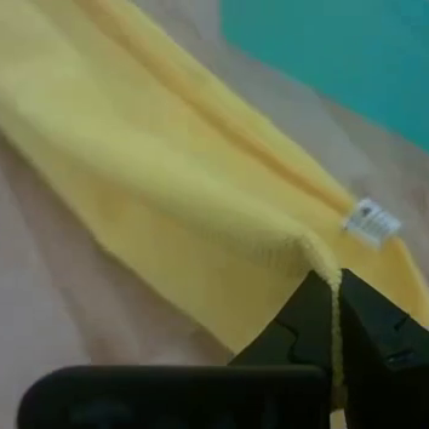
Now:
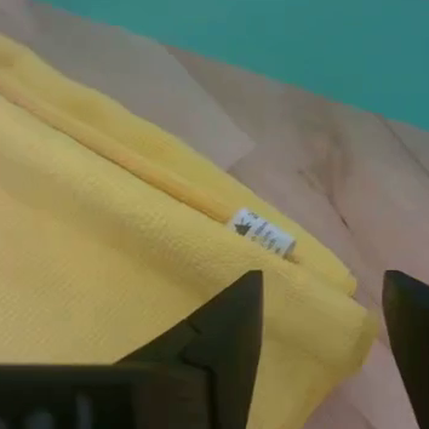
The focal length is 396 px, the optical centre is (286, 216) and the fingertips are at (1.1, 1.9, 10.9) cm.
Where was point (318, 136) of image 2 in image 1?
[418, 175]
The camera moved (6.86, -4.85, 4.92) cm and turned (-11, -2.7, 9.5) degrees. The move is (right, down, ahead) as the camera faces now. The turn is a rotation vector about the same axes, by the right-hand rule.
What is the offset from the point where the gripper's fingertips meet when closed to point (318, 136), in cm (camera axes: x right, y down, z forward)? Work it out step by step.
Match in image 1: (418, 175)
Lens distortion: small
Corrected for the turn = (418, 175) rotated by (11, 2.7, -9.5) degrees = (430, 70)
Shift in x = 430 - 318 = 112 px
Pixels from centre = 430 - 286 = 144 px
Depth = (focal length * move right - pixels from centre * move ahead) / shift = (396 * 6.86 - 144 * 4.92) / 112 = (2716.56 - 708.48) / 112 = 2008.08 / 112 = 17.9 cm
Right of the camera = (x - centre x) * depth / focal length = (318 - 286) * 17.9 / 396 = 1.4 cm
Down from the camera = (y - centre y) * depth / focal length = (136 - 216) * 17.9 / 396 = -3.6 cm
Offset = (right, down, depth) - fingertips = (1.4, -3.6, 17.9) - (1.1, 1.9, 10.9) = (0.3, -5.5, 7.0) cm
Between the fingers? no
